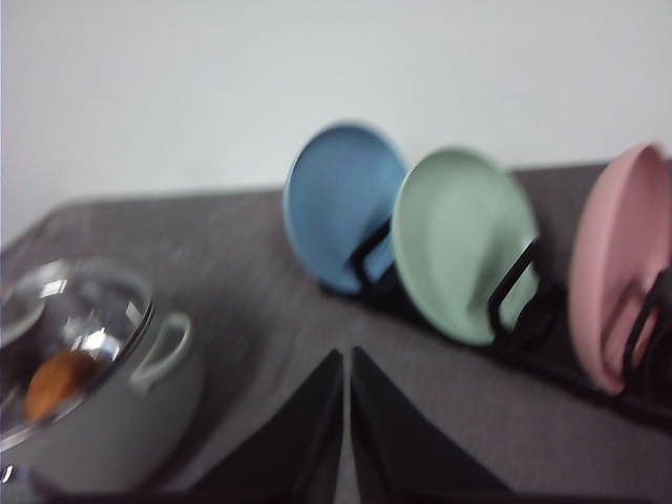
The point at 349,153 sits 55.9 cm from the camera.
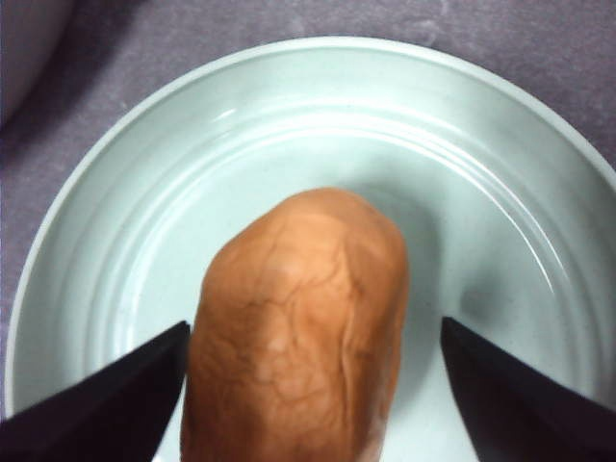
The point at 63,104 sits 18.8 cm from the camera.
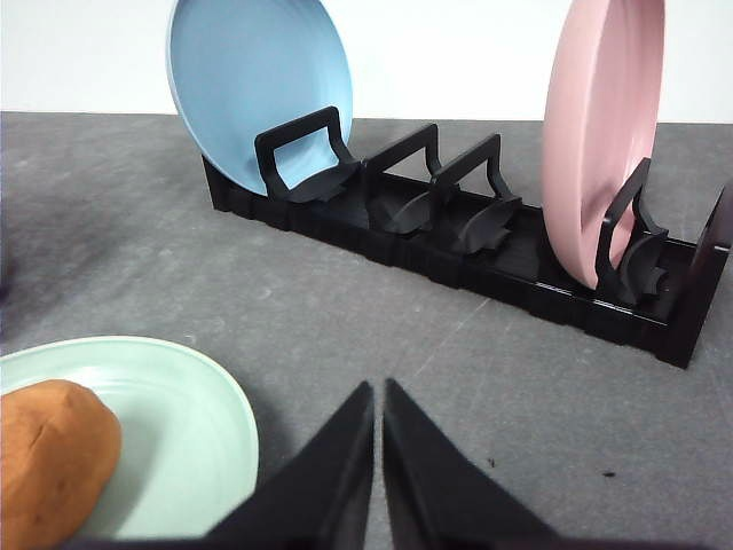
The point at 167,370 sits 28.3 cm from the camera.
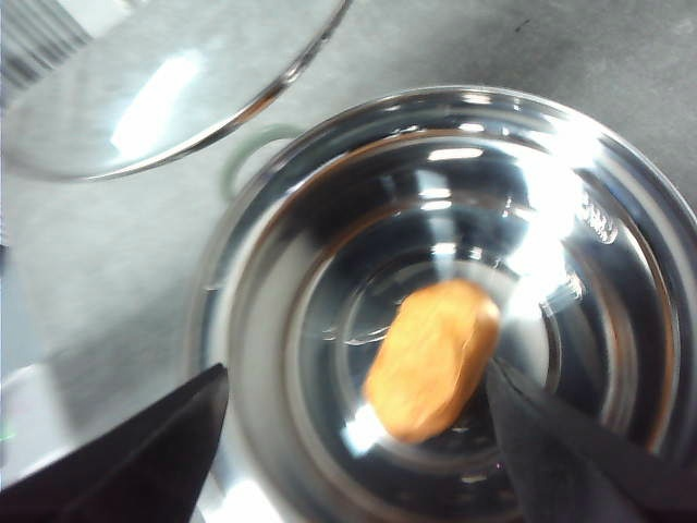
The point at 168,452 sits 9.1 cm from the camera.
